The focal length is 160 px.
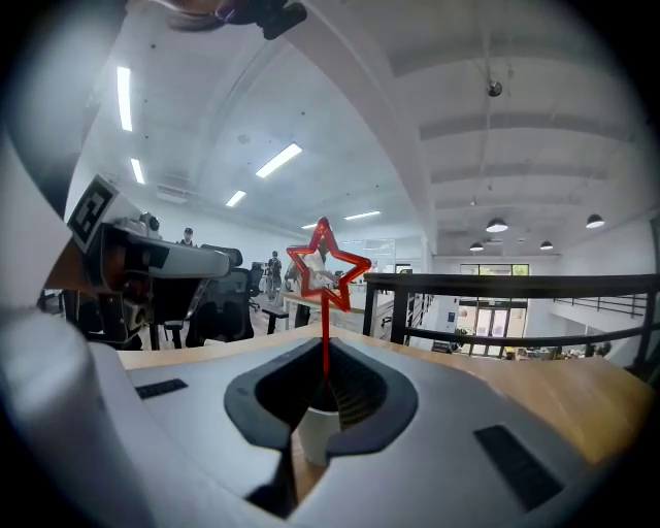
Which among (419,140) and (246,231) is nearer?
(419,140)

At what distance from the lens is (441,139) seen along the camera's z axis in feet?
7.705

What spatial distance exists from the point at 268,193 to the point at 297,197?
3.476 feet

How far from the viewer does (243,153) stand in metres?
3.097

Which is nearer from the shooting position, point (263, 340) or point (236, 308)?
point (263, 340)

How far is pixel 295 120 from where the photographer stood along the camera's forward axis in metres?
2.357

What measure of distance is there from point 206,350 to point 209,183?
5.811 metres

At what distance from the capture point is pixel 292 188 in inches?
192.55

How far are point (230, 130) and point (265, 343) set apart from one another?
3.987 m

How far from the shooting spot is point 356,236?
6290 millimetres

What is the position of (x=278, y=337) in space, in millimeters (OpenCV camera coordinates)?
(-193, 291, 553)

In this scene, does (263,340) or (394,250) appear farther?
(394,250)

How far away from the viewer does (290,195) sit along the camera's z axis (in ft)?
17.523

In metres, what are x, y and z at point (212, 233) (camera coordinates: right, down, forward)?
(-4.087, -1.019, 4.726)

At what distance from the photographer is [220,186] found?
4.323 metres

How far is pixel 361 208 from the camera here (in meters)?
6.174

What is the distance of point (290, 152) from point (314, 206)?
160.95 inches

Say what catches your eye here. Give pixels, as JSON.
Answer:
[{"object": "cup", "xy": [318, 427]}, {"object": "star stick", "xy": [326, 266]}]
